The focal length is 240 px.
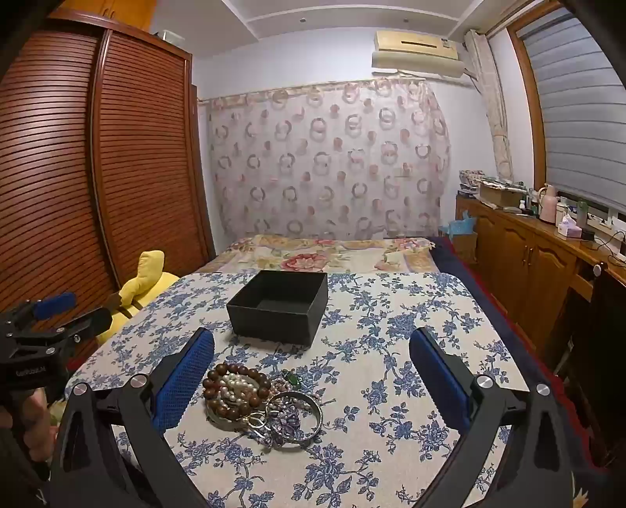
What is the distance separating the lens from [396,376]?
0.853 feet

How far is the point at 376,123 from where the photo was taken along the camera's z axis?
1.857 meters

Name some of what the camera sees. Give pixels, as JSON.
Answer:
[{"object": "brown bead bracelet", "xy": [234, 390]}, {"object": "silver bangle", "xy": [299, 416]}]

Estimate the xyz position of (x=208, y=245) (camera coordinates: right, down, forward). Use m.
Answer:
(-0.715, -0.123, 1.559)

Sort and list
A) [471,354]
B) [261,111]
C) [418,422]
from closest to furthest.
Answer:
[418,422], [471,354], [261,111]

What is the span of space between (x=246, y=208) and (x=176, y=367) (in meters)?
2.404

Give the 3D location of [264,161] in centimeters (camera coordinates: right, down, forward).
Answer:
(-45.2, -97.7, 212.1)

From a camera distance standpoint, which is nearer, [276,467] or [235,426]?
[276,467]

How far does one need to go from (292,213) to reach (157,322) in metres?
1.986

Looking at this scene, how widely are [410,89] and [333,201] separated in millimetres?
1362

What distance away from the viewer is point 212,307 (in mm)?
441

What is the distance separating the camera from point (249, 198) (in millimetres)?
2281

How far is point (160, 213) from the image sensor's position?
3.392 ft

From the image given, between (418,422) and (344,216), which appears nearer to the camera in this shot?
(418,422)

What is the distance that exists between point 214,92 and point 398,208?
2.239 meters

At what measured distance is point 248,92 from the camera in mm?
1858

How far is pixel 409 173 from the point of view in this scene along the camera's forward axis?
6.474 feet

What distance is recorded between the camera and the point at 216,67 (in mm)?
1770
